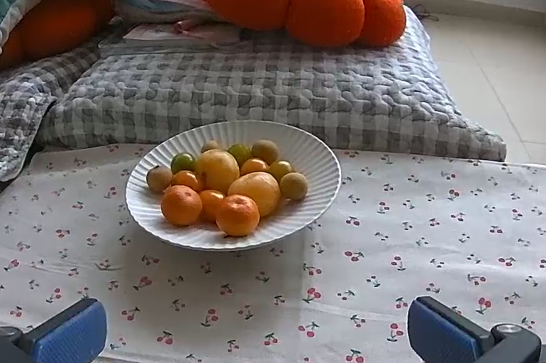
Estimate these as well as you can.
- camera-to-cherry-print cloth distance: 35.7 centimeters
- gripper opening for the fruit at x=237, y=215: 3.6 centimeters
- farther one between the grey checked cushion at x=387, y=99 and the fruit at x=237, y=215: The grey checked cushion
